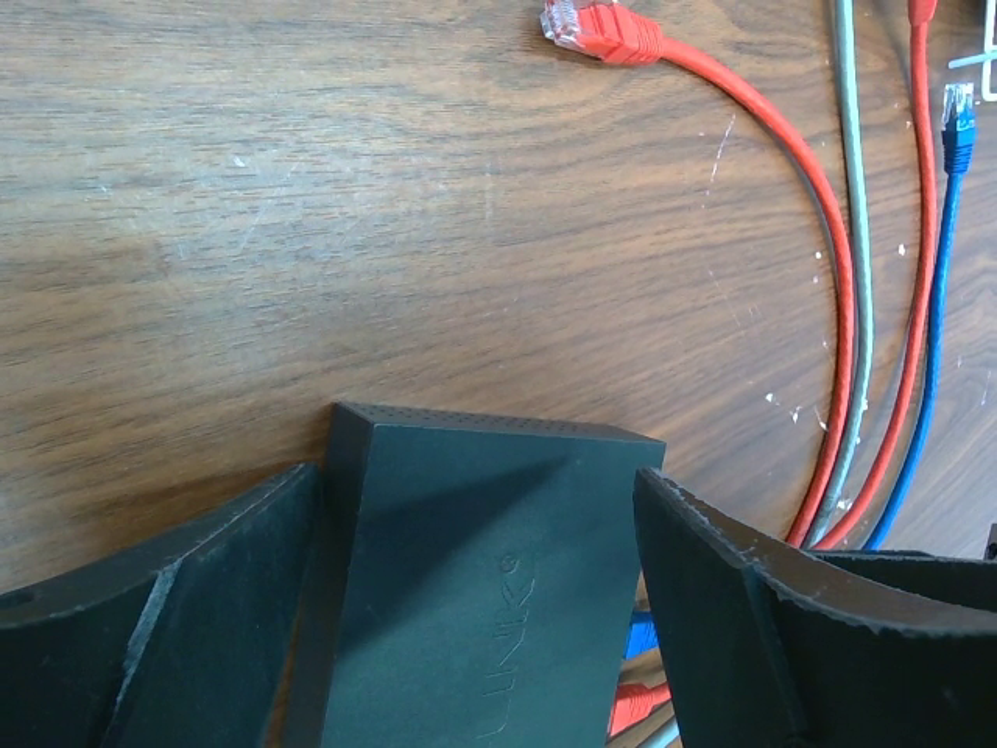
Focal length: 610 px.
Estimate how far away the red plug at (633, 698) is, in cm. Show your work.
Real span ≈ 1.4 cm
Opposite edges: (625, 684), (644, 718)
Span in the image = √((644 − 625)² + (718 − 684)²) = 39 px
Distance from the camera = focal length × real span ÷ span in the image = 610 × 1.4 ÷ 39 = 21.9 cm
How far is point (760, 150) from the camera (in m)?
0.234
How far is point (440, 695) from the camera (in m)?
0.154
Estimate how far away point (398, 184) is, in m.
0.153
